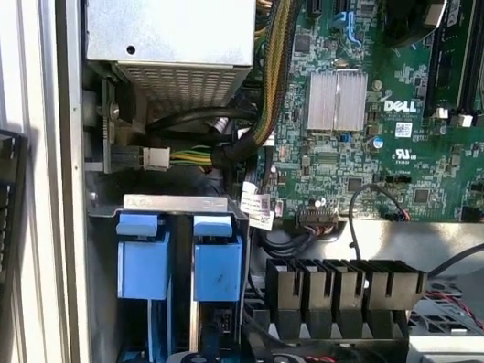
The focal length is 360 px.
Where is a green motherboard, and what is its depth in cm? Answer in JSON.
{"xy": [434, 162], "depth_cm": 29.4}
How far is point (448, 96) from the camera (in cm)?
26.3
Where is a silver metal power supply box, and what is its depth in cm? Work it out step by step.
Location: (185, 50)
Edge pixels: (87, 57), (252, 57)
Size in pixels = 252 - 87 = 165 px
True size ≈ 6.2 cm
Distance = focal length × true size / size in pixels = 360 × 6.2 / 165 = 13.5 cm
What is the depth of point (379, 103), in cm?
28.4
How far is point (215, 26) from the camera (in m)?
0.13
